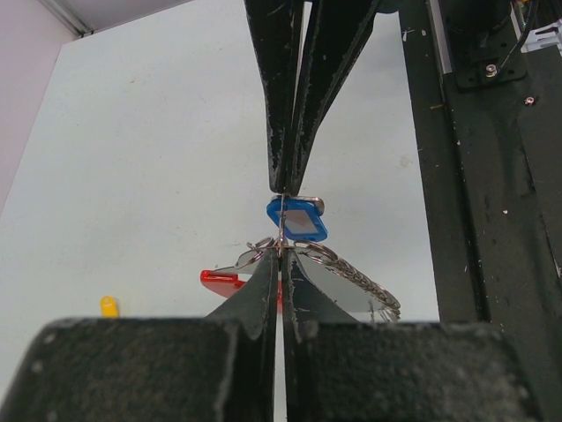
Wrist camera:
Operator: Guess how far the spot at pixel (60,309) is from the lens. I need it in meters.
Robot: 0.489 m
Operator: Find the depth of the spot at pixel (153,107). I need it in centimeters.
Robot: 58.6 cm
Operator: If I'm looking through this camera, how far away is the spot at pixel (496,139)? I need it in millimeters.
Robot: 367 mm
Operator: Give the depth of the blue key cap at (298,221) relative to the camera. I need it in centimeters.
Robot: 16.1 cm
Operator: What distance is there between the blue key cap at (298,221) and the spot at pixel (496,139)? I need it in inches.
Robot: 12.4 in
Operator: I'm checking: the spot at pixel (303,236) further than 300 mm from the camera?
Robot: nope
